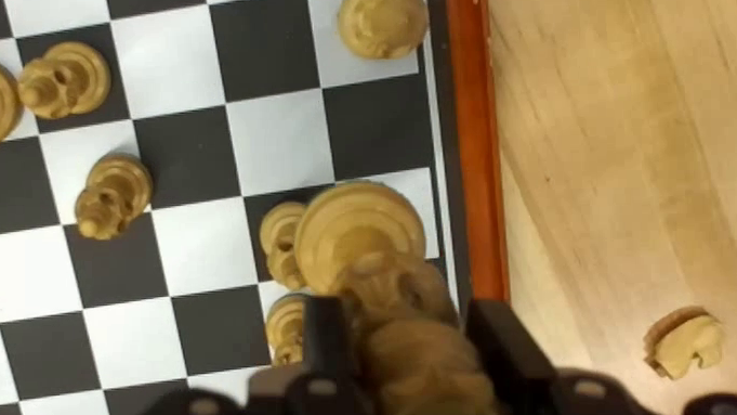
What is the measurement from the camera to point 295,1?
0.318m

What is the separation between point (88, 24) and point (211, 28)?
0.049m

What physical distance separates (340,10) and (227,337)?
14.7 centimetres

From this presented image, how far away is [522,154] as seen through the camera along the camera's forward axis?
364 millimetres

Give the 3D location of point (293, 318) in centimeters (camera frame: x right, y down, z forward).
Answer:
(-3.2, 4.7, 33.3)

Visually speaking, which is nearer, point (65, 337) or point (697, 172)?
point (65, 337)

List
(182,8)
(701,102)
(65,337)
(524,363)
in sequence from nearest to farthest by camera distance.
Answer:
(524,363) → (182,8) → (65,337) → (701,102)

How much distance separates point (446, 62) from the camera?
1.085 feet

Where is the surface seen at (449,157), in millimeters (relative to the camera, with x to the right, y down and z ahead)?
(33, -20, 339)

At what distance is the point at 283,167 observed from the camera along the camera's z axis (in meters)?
0.332

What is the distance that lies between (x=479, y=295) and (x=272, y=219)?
0.100m

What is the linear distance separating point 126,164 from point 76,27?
0.188ft

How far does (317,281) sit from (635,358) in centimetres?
22.9

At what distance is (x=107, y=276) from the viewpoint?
33.5cm

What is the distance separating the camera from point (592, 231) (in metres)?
0.375

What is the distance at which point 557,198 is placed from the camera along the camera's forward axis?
0.370 metres

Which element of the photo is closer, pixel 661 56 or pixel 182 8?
pixel 182 8

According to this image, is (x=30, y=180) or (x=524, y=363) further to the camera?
(x=30, y=180)

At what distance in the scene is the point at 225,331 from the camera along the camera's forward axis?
1.134 feet

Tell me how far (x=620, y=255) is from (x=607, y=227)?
0.015m

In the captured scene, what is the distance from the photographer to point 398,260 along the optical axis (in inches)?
7.29

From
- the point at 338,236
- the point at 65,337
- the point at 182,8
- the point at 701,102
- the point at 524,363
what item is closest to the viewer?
the point at 524,363

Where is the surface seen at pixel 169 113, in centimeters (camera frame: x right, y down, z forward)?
(-8.2, -3.9, 32.2)
